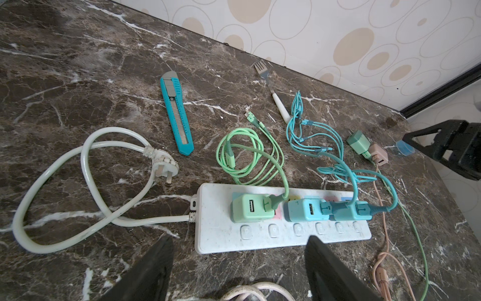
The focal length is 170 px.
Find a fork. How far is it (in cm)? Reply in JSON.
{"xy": [261, 68], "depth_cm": 42.0}
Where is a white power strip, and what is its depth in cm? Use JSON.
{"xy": [221, 235], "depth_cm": 20.4}
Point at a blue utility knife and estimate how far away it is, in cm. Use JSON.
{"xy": [171, 88], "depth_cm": 29.1}
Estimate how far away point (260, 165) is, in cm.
30.9
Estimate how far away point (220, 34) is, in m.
0.448
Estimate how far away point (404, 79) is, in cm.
58.6
